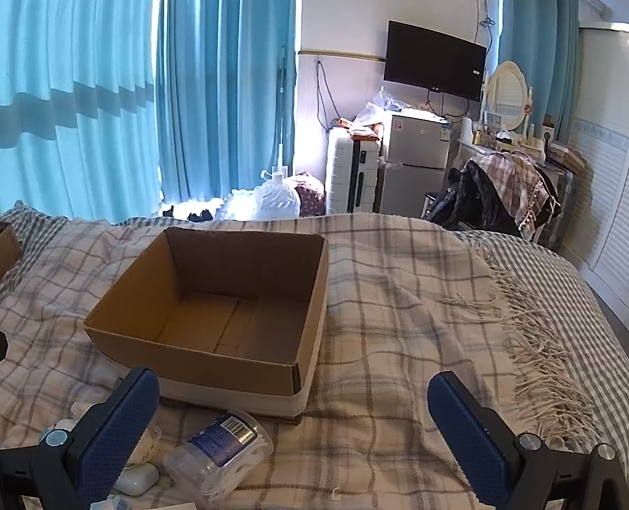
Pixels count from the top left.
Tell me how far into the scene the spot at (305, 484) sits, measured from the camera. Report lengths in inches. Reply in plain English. The picture puts the spot at (305, 484) at a depth of 9.3 inches.
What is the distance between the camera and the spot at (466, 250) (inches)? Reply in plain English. Relative to the camera, the spot at (466, 250) sits at a depth of 20.2 inches.
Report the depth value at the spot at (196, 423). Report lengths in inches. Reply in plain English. From the lens, the spot at (196, 423) is about 11.3 inches away.
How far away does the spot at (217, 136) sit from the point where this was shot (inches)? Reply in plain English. Seen from the camera, the spot at (217, 136) lies at a depth of 83.8 inches.
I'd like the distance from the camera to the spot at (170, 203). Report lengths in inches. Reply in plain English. The picture puts the spot at (170, 203) at a depth of 90.0 inches.
